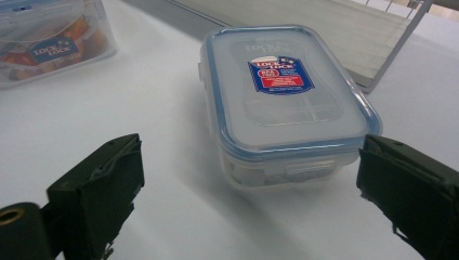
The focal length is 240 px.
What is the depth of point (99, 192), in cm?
6.2
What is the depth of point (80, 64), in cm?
22.9
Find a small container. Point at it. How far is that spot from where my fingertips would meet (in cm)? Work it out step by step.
Where the fingertips would meet: pixel (247, 143), depth ≈ 11.2 cm
Small container: pixel (287, 103), depth ≈ 13.8 cm
Ahead = object depth − fingertip depth = 13.8 − 11.2 = 2.6 cm
Right of the fingertips ≈ 2.5 cm
Down from the fingertips ≈ -2.2 cm
Straight-line distance = √(ahead² + right² + down²) = √(2.6² + 2.5² + (-2.2)²) = 4.2 cm
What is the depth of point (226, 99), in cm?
13.9
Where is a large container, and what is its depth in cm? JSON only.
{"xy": [48, 37], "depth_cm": 19.6}
